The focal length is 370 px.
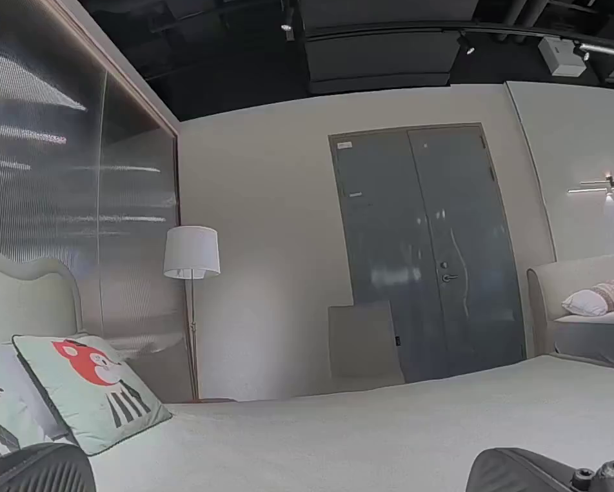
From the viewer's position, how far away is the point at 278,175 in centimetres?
310.7

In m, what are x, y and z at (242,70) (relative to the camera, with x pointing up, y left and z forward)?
(1.747, 0.618, 3.352)

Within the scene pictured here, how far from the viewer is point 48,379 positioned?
772 mm

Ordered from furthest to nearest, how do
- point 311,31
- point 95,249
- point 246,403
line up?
point 311,31
point 95,249
point 246,403

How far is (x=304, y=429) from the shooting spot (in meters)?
0.873

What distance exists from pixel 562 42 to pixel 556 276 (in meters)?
2.635

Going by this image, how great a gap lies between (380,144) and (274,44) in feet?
4.965

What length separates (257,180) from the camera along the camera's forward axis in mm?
3109

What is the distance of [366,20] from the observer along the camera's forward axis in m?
2.364

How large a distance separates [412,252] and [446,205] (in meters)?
0.528

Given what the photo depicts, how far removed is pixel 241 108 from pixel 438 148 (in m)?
1.826

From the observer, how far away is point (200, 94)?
10.972ft

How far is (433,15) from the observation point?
2318 mm

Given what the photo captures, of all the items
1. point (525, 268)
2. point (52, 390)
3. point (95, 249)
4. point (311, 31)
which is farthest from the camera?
point (525, 268)

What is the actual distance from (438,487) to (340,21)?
9.053 ft

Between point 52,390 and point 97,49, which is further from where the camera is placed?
point 97,49

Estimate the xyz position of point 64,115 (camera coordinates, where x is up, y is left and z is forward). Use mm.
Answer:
(724, 1263, 1593)

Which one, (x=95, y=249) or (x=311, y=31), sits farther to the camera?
(x=311, y=31)

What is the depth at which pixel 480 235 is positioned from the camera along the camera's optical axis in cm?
292.9

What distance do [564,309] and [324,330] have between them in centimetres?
198.7

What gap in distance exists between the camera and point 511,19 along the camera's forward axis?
296.0 cm

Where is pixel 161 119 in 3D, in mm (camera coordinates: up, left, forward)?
(1128, 1247, 2925)

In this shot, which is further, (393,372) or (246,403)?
(393,372)
